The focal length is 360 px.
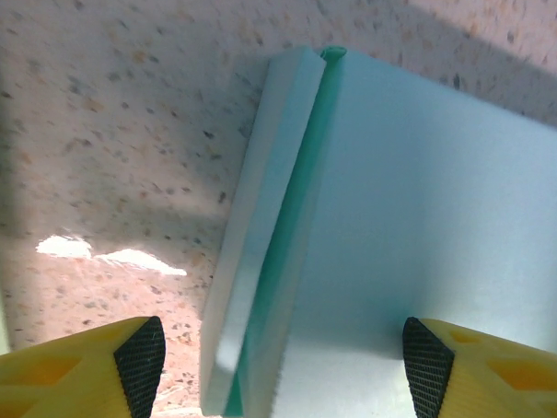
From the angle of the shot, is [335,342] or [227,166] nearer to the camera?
[335,342]

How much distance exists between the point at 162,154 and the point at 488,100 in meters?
0.12

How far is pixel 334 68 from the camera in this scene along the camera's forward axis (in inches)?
3.46

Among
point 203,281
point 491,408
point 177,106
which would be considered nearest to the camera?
point 491,408

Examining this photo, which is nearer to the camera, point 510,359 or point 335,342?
point 510,359

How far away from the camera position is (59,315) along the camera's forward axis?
0.401 feet

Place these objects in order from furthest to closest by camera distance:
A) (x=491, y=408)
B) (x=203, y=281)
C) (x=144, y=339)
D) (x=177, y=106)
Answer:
(x=203, y=281), (x=177, y=106), (x=144, y=339), (x=491, y=408)

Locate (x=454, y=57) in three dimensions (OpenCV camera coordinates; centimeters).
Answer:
(6.4, -5.5, 12.9)

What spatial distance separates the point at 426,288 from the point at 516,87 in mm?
99

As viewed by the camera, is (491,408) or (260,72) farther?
(260,72)

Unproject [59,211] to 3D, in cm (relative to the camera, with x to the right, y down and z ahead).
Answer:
(-6.8, 0.1, 11.0)

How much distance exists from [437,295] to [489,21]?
10.2 cm

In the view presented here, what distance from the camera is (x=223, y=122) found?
4.51 inches

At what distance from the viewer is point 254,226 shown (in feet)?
0.30

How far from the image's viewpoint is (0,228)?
10.7 centimetres

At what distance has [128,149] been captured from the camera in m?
0.11

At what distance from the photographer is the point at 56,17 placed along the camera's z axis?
0.09 meters

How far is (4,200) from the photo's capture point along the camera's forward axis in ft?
0.34

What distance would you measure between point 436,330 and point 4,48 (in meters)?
0.13

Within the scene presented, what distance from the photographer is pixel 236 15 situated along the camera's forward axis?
0.343ft

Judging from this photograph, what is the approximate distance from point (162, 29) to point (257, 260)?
0.07 m

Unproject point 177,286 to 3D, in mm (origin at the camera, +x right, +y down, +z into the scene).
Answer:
(-37, 28, 131)

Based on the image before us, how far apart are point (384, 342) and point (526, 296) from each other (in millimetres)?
51
